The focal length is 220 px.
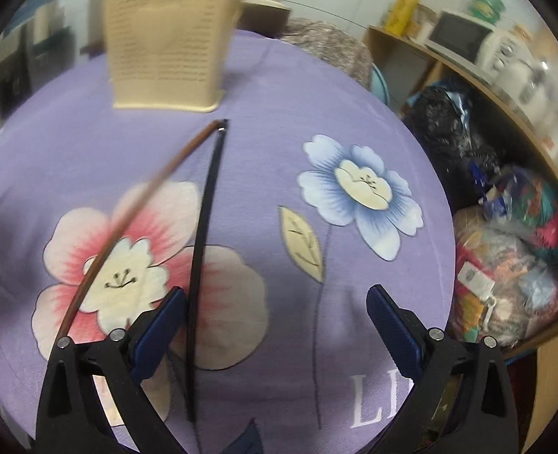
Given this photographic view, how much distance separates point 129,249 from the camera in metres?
0.118

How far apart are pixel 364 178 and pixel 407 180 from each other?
0.235 feet

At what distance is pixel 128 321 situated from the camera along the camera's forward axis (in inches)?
3.82

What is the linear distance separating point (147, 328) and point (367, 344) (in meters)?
0.127

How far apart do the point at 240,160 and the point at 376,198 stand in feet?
0.432

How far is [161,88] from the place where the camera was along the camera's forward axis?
0.583ft

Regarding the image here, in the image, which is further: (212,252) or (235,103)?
(235,103)

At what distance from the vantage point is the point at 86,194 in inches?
4.96

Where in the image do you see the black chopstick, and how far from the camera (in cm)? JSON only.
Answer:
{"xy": [201, 243], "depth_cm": 13.4}

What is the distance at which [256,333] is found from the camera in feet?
0.375

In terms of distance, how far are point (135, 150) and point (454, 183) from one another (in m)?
0.680

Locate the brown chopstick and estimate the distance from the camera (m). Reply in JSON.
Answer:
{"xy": [128, 220], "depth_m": 0.127}

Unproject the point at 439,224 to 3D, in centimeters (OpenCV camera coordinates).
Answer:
(18.6, -0.2, 21.0)

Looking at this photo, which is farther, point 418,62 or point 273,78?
point 418,62

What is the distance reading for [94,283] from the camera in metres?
0.099

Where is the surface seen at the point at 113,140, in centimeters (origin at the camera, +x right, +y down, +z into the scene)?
(-15.9, -8.2, 16.0)

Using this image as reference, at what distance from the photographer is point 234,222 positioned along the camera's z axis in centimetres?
14.9

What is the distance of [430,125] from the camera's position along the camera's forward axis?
0.469 meters

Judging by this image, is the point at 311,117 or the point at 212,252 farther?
the point at 311,117

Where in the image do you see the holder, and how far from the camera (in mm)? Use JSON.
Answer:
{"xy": [167, 50], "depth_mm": 141}
